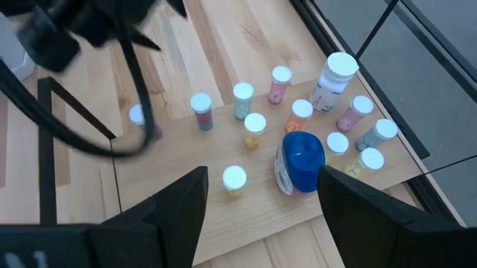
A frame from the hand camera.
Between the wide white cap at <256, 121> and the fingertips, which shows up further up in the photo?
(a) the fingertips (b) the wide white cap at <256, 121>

b

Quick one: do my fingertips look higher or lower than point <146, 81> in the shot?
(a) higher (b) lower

b

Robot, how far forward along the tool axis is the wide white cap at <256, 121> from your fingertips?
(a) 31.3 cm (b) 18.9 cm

b

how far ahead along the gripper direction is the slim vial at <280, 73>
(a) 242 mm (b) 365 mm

a

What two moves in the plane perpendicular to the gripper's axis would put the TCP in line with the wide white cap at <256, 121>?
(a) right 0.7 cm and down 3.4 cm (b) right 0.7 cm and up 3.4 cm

a

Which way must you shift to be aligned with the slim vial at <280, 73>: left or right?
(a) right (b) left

a

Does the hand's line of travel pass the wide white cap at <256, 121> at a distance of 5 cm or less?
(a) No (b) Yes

b

